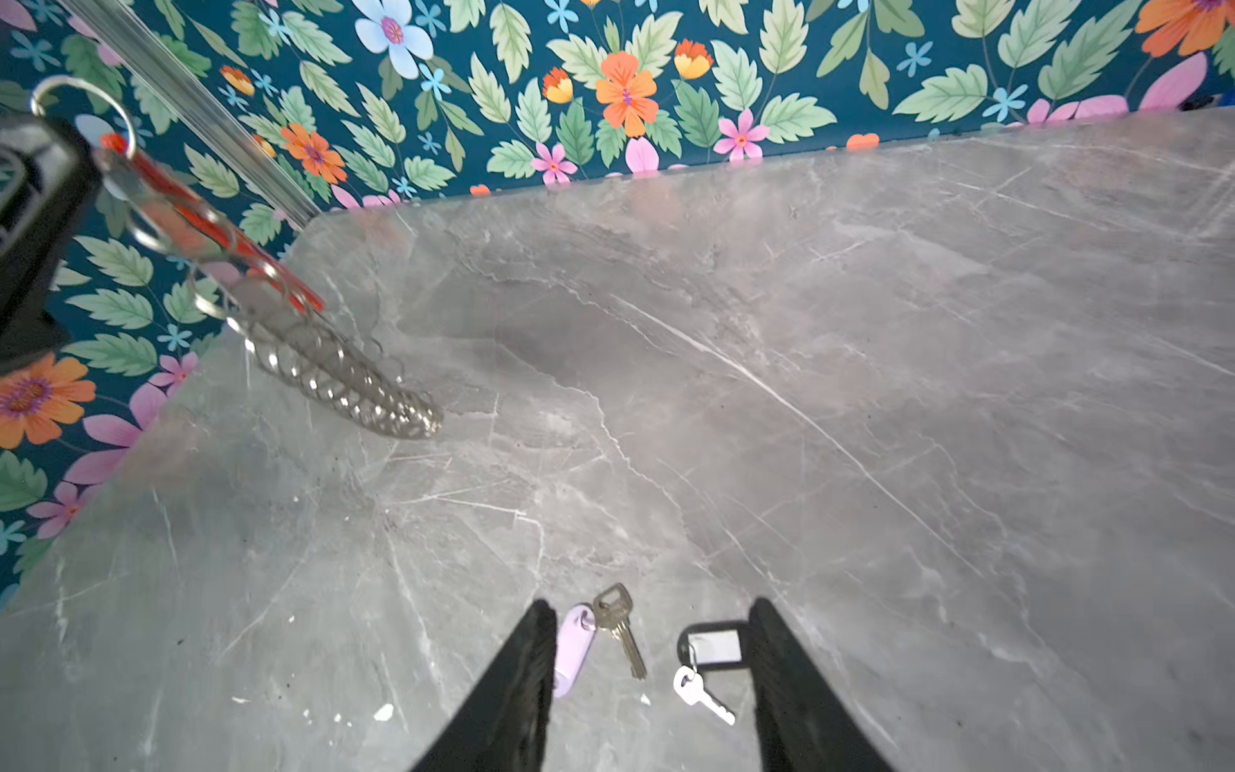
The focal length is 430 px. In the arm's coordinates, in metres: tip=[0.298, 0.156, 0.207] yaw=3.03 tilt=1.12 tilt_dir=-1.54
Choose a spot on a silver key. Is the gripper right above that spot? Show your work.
Silver key: at (692, 682)
Going straight down, the gripper lands at: (740, 676)
Offset right in the picture ≈ 0.013 m (as if seen from straight overhead; perspective puts the point's pixel left of the landing spot)
Offset up in the picture ≈ -0.012 m
Picture right, in the arm's axes = (cos(yaw), sin(yaw)) = (cos(3.03), sin(3.03)) = (-0.994, 0.111)
Picture up, in the arm's axes = (-sin(yaw), cos(yaw)) = (-0.111, -0.994)
Move = offset right · picture right + offset up · picture up = 0.013 · (-0.994, 0.111) + (-0.012) · (-0.111, -0.994) = (-0.012, 0.013) m
New position = tip + move = (0.298, 0.156) + (-0.012, 0.013) = (0.286, 0.169) m
Distance to move = √((-0.012)² + 0.013²) = 0.018 m
Lined up (within 0.02 m)? 0.018 < 0.02, so yes
